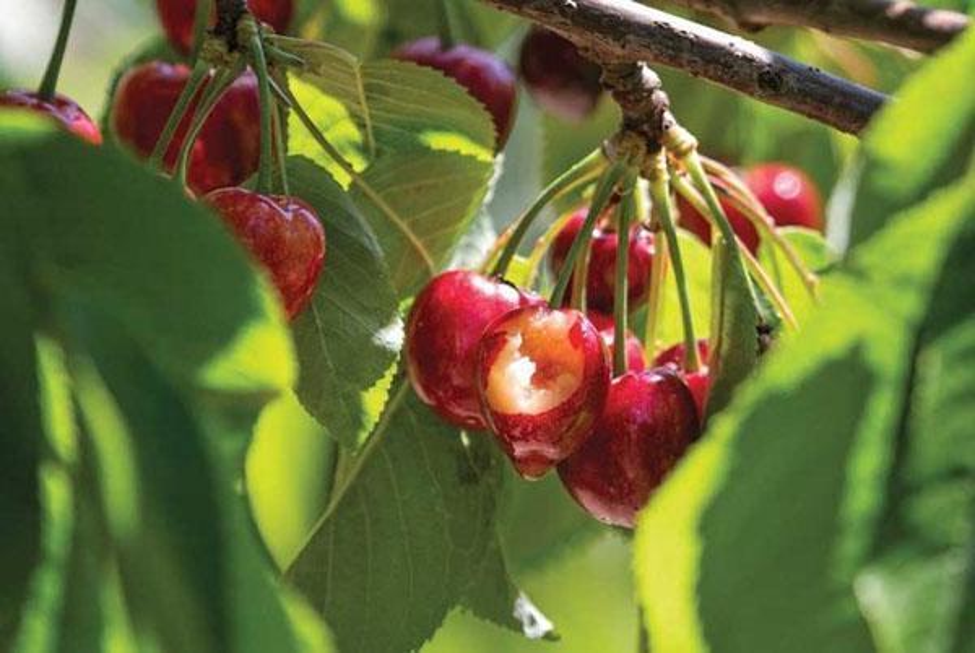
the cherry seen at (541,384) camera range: 0.463m
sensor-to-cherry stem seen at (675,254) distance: 0.509m
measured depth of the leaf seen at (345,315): 0.478m
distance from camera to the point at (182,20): 0.554m
